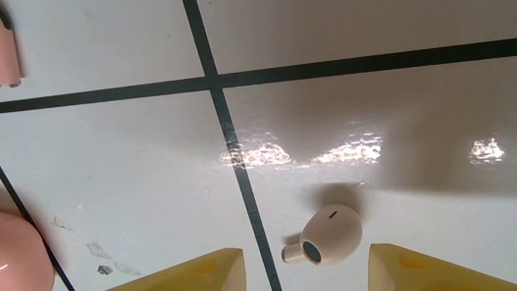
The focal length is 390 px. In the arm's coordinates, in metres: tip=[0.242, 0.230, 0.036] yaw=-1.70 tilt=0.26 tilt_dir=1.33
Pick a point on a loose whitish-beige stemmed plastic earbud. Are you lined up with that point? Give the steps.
Loose whitish-beige stemmed plastic earbud: pixel (329, 235)
Going straight down, the gripper lands at: (319, 226)
Error right in the picture ≈ 0.003 m
Error up in the picture ≈ -0.003 m
Picture right, in the arm's axes = (cos(yaw), sin(yaw)) = (cos(-1.70), sin(-1.70)) = (-0.129, -0.992)
Picture up, in the arm's axes = (-sin(yaw), cos(yaw)) = (0.992, -0.129)
Move = error right * picture right + error up * picture up = 0.003 * (-0.129, -0.992) + (-0.003) * (0.992, -0.129) = (-0.003, -0.003) m
Target = tip + move = (0.242, 0.230) + (-0.003, -0.003) = (0.239, 0.227) m
Distance to move = sqrt((-0.003)^2 + (-0.003)^2) = 0.004 m
Lined up (within 0.02 m)? 0.004 < 0.02, so yes
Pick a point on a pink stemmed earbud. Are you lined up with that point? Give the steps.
Pink stemmed earbud: pixel (1, 46)
Going straight down, the gripper lands at: (319, 226)
Error right in the picture ≈ -0.096 m
Error up in the picture ≈ 0.045 m
Picture right, in the arm's axes = (cos(yaw), sin(yaw)) = (cos(-1.70), sin(-1.70)) = (-0.129, -0.992)
Picture up, in the arm's axes = (-sin(yaw), cos(yaw)) = (0.992, -0.129)
Move = error right * picture right + error up * picture up = -0.096 * (-0.129, -0.992) + 0.045 * (0.992, -0.129) = (0.057, 0.089) m
Target = tip + move = (0.242, 0.230) + (0.057, 0.089) = (0.299, 0.319) m
Distance to move = sqrt(0.057^2 + 0.089^2) = 0.106 m
Lined up (within 0.02 m)? 0.106 >= 0.02, so no
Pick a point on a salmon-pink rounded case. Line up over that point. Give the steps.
Salmon-pink rounded case: pixel (8, 262)
Going straight down, the gripper lands at: (319, 226)
Error right in the picture ≈ -0.116 m
Error up in the picture ≈ -0.034 m
Picture right, in the arm's axes = (cos(yaw), sin(yaw)) = (cos(-1.70), sin(-1.70)) = (-0.129, -0.992)
Picture up, in the arm's axes = (-sin(yaw), cos(yaw)) = (0.992, -0.129)
Move = error right * picture right + error up * picture up = -0.116 * (-0.129, -0.992) + (-0.034) * (0.992, -0.129) = (-0.019, 0.119) m
Target = tip + move = (0.242, 0.230) + (-0.019, 0.119) = (0.223, 0.349) m
Distance to move = sqrt((-0.019)^2 + 0.119^2) = 0.121 m
Lined up already (within 0.02 m)? 0.121 >= 0.02, so no
